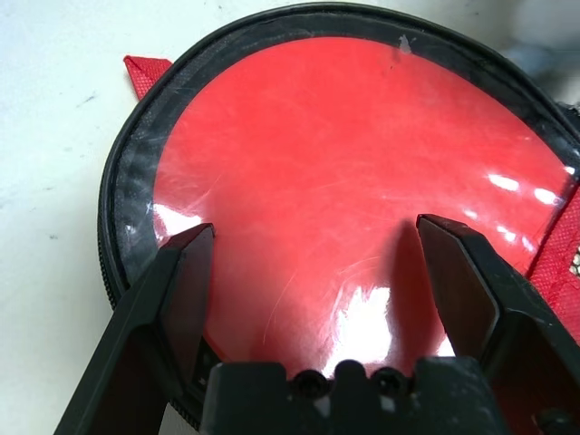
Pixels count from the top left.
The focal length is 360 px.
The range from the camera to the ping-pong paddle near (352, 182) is 14 cm.
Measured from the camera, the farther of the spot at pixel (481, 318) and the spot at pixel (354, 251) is the spot at pixel (354, 251).
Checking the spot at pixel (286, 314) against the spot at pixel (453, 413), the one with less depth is the spot at pixel (453, 413).
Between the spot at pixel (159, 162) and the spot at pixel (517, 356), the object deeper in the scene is the spot at pixel (159, 162).
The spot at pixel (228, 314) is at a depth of 12 cm.
